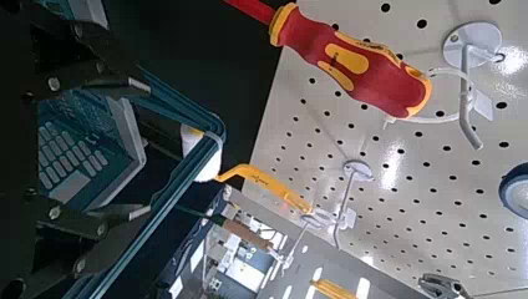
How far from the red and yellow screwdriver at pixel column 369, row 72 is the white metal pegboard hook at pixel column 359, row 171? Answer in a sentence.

The distance of the white metal pegboard hook at pixel column 359, row 171 from the red and yellow screwdriver at pixel column 369, row 72 is about 19.7 centimetres.

